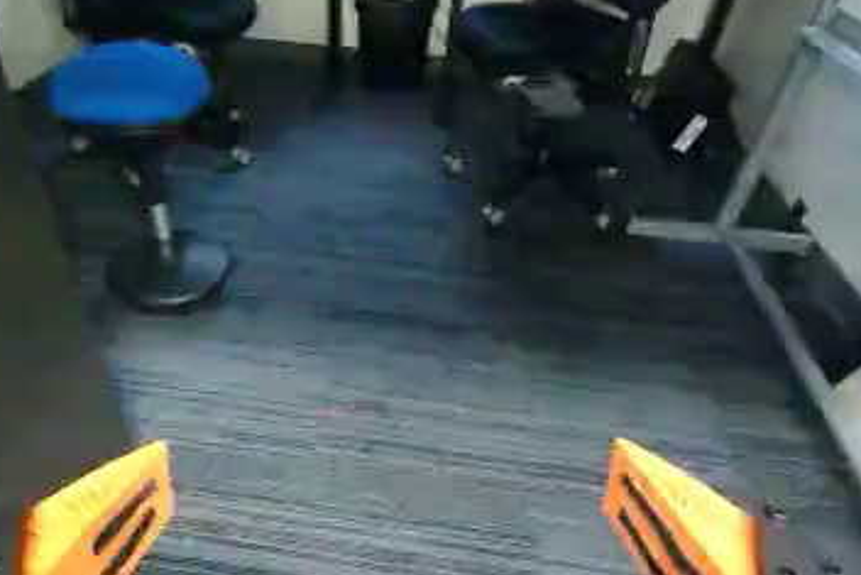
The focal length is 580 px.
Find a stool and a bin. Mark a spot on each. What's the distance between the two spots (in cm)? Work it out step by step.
Stool: at (123, 99), depth ≈ 117.2 cm
Bin: at (395, 13), depth ≈ 254.5 cm
Offset across the image ≈ 107.9 cm
Depth offset = 254.5 − 117.2 = 137.3 cm
Total distance = √(offset across the image² + depth offset²) = √(107.9² + 137.3²) = 174.6 cm
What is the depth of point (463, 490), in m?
1.153
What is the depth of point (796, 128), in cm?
193.4
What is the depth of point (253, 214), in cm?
187.0
